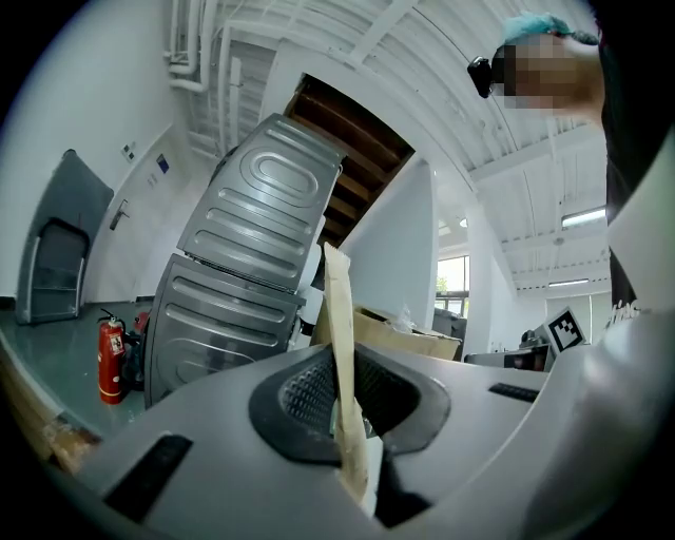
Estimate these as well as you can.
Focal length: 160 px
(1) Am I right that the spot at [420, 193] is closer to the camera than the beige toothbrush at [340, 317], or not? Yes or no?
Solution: no
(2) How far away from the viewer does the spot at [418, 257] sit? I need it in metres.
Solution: 1.139 m, roughly.
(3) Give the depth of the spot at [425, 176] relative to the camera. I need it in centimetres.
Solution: Close to 132.4 cm.
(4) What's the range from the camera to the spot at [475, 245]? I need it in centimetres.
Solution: Somewhere near 147.7 cm.
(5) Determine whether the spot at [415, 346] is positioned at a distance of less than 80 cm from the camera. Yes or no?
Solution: yes
